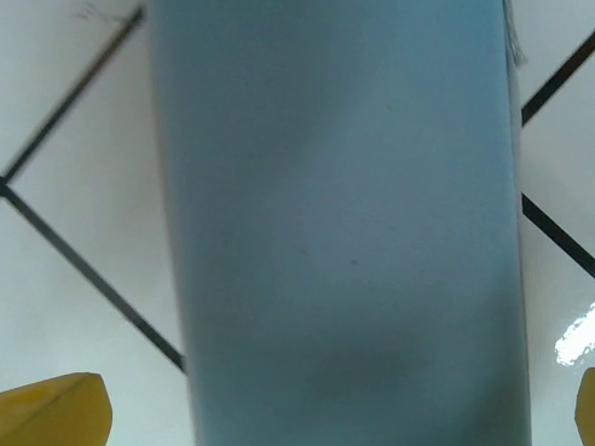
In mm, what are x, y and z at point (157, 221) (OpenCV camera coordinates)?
(-40, 0, 142)

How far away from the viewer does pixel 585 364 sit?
123 millimetres

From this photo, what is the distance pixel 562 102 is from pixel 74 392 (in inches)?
5.13

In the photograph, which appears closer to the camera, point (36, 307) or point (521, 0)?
point (521, 0)

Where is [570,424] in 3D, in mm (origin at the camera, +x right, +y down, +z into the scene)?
(74, 55, 124)

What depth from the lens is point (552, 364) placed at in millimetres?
124

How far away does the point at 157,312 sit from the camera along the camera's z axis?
0.143 metres

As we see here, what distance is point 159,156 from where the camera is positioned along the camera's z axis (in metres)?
0.141

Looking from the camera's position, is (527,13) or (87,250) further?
(87,250)

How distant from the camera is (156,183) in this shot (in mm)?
142

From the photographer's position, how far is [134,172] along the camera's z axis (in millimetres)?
143

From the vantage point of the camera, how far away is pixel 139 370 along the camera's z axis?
0.478ft

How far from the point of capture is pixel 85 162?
146 millimetres

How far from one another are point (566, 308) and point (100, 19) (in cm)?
15.6

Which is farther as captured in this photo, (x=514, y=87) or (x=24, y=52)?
(x=24, y=52)

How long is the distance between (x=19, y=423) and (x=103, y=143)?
90 millimetres

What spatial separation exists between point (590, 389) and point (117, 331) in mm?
124
